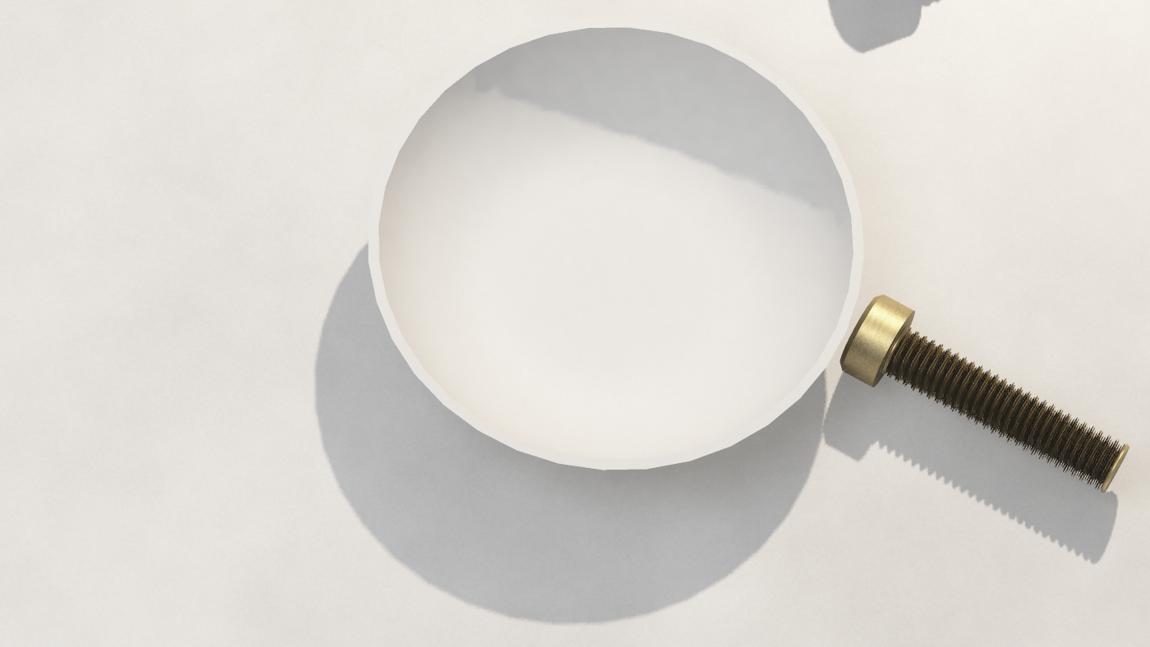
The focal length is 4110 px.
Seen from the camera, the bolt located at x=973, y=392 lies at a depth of 115.6 cm.
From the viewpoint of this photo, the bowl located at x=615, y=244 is 118.7 cm away.
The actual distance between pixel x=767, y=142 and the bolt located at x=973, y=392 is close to 9.6 cm.
